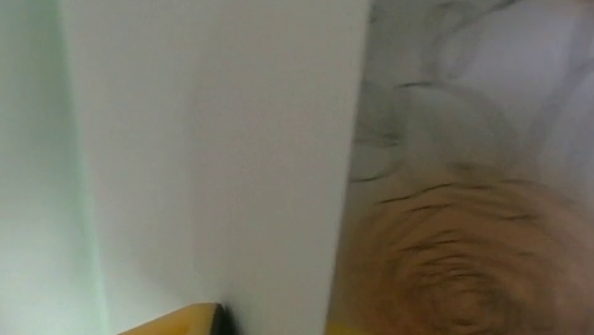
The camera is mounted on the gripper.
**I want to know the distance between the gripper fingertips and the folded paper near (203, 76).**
4.9 cm

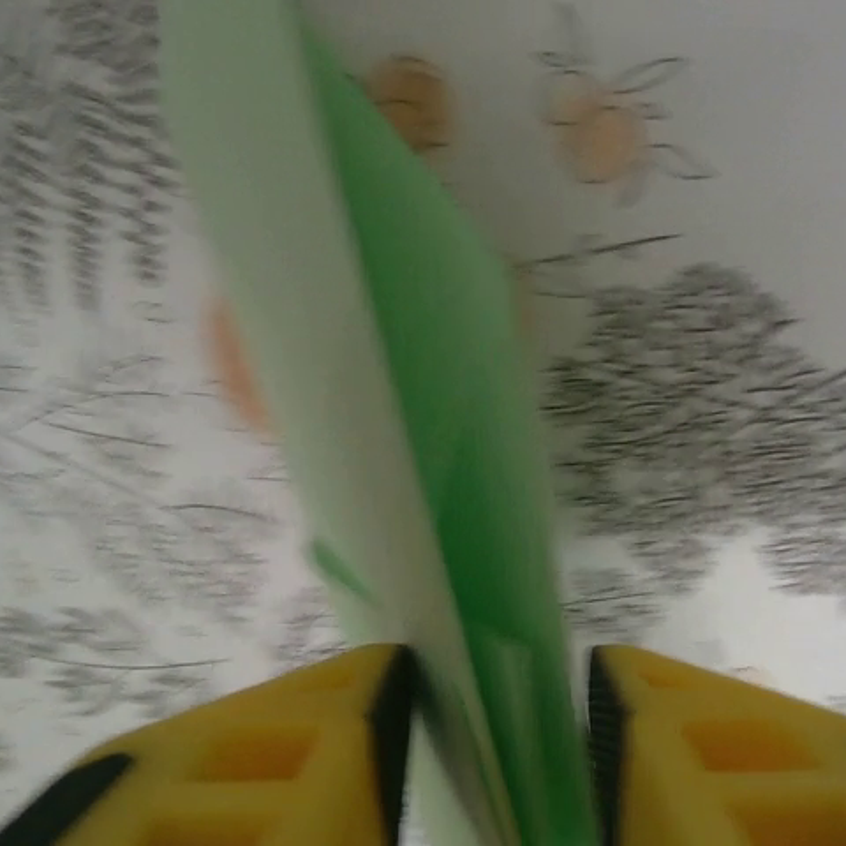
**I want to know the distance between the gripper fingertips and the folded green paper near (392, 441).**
5.0 cm

